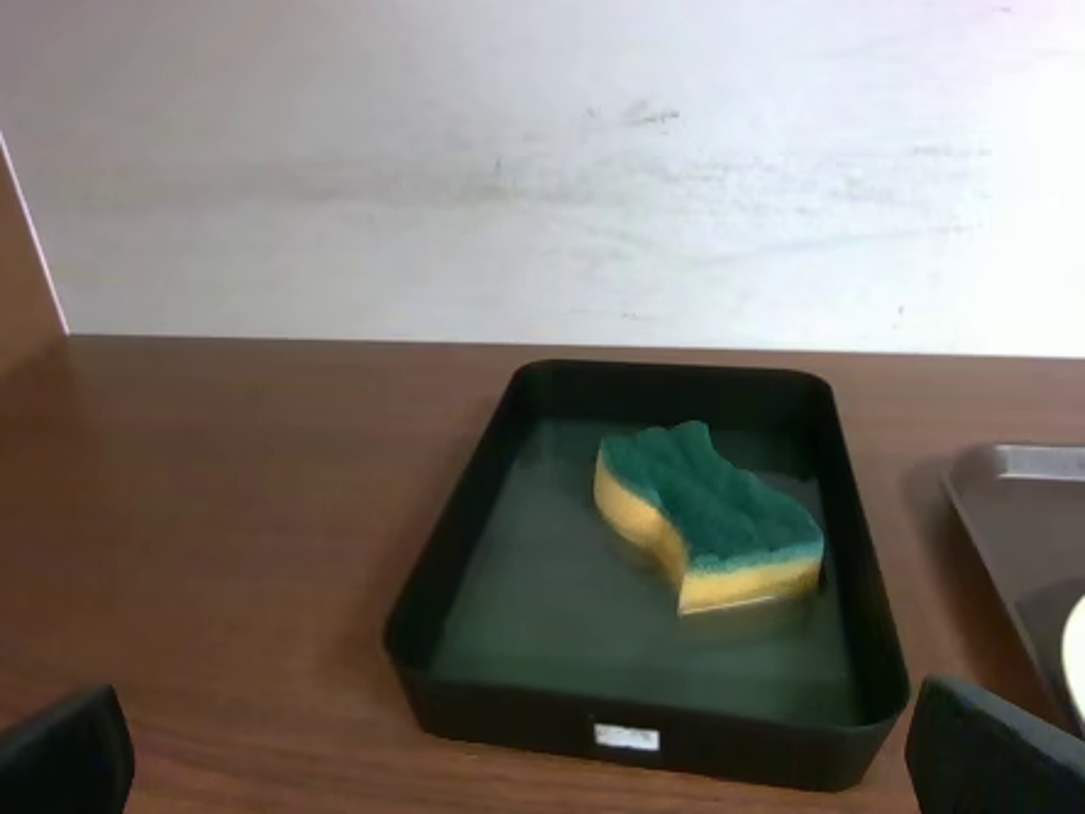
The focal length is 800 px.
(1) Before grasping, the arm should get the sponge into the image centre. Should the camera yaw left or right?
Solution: right
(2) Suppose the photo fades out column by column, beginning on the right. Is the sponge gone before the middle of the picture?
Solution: yes
